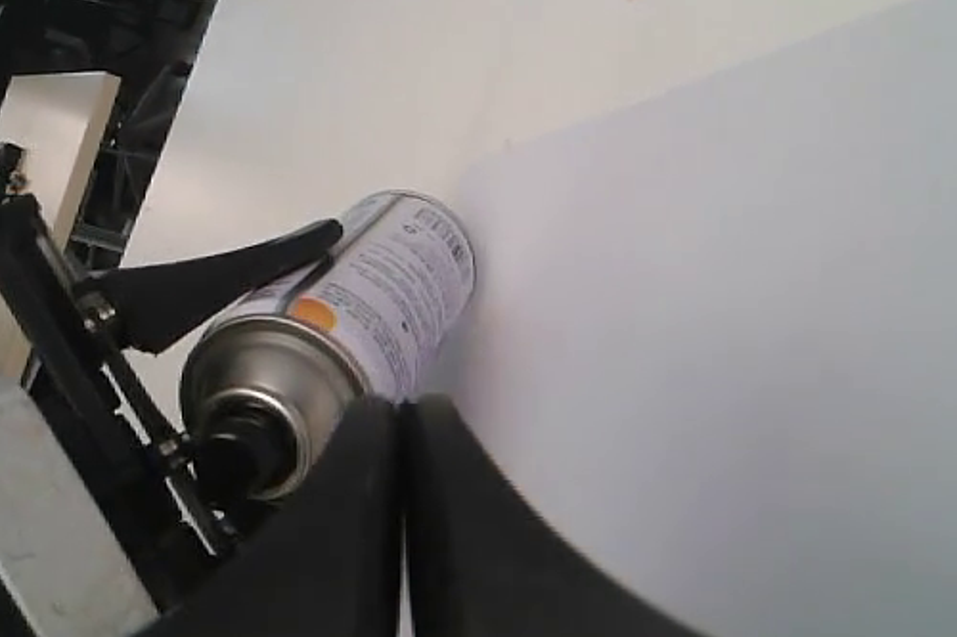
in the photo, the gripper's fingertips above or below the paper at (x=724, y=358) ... below
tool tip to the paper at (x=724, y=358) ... 15 centimetres
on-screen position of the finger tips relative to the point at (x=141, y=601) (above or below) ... above
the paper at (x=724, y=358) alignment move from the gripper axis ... right by 9 centimetres, down by 4 centimetres
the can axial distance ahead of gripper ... 11 centimetres
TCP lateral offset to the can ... 1 centimetre to the left
